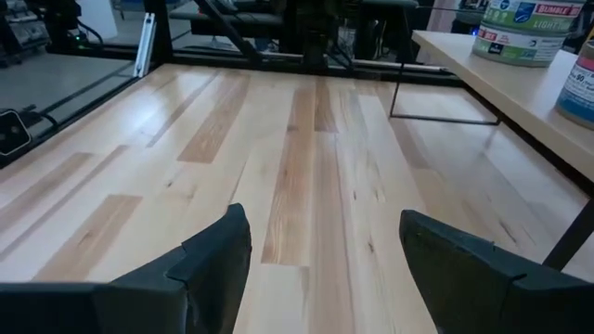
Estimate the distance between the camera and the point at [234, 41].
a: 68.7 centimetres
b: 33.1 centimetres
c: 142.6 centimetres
a
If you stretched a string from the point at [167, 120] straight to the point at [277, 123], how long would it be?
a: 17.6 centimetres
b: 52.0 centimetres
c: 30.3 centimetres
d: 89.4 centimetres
a
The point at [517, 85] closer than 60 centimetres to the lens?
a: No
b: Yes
b
